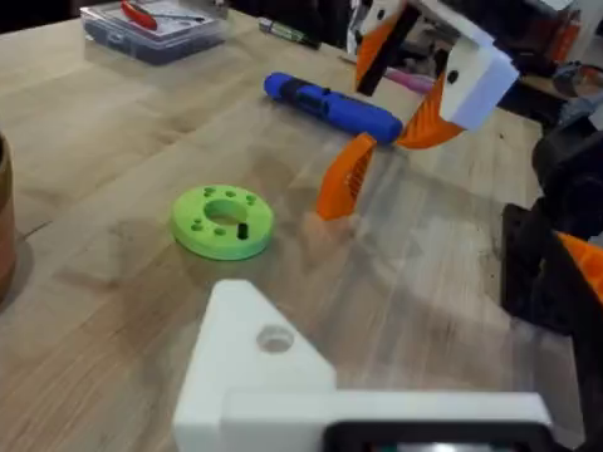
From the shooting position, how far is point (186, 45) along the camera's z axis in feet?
2.376

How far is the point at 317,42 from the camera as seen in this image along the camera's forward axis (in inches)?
36.16

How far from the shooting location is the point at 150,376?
0.298 meters

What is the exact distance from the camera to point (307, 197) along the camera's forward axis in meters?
0.497

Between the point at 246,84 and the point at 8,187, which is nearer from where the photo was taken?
the point at 8,187

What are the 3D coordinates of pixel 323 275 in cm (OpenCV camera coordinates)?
(2.0, 4.4, 40.5)

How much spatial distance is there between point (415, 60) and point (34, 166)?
1191 mm

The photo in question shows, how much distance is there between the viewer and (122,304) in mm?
337

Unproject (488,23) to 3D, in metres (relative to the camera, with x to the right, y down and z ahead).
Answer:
(0.134, -0.146, 0.322)

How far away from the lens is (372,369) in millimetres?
336

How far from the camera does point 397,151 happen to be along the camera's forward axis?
63.7cm

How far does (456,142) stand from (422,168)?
0.451 ft

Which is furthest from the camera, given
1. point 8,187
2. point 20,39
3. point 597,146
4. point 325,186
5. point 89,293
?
point 20,39

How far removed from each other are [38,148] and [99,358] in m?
0.260

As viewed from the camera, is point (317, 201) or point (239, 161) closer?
point (317, 201)

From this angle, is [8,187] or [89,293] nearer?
[8,187]

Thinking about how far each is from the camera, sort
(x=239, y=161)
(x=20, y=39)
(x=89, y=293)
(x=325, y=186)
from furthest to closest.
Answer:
(x=20, y=39) → (x=239, y=161) → (x=325, y=186) → (x=89, y=293)

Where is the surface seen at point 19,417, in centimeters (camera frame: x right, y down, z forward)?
(-15.6, 10.6, 26.4)

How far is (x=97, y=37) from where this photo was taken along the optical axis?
27.24 inches

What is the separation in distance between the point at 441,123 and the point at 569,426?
0.820 feet

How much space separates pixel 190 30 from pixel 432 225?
0.488 m

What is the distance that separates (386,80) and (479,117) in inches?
22.02

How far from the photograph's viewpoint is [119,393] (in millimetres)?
286
